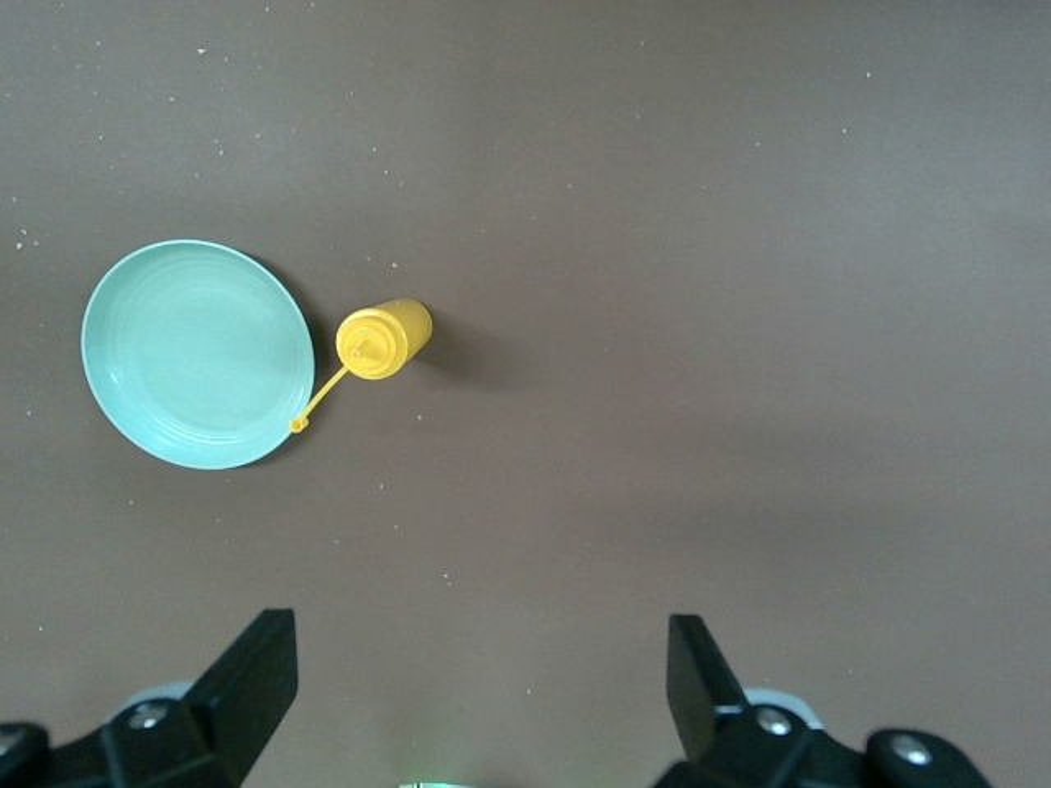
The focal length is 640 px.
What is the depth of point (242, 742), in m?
0.12
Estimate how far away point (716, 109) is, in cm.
52.3
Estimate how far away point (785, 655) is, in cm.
63.1
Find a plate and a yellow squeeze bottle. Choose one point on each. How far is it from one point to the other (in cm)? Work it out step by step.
Plate: pixel (194, 340), depth ≈ 55.6 cm
Yellow squeeze bottle: pixel (378, 340), depth ≈ 41.2 cm
Offset across the image ≈ 19.7 cm
Depth offset = 55.6 - 41.2 = 14.4 cm
Straight-line distance = √(offset across the image² + depth offset²) = √(19.7² + 14.4²) = 24.4 cm
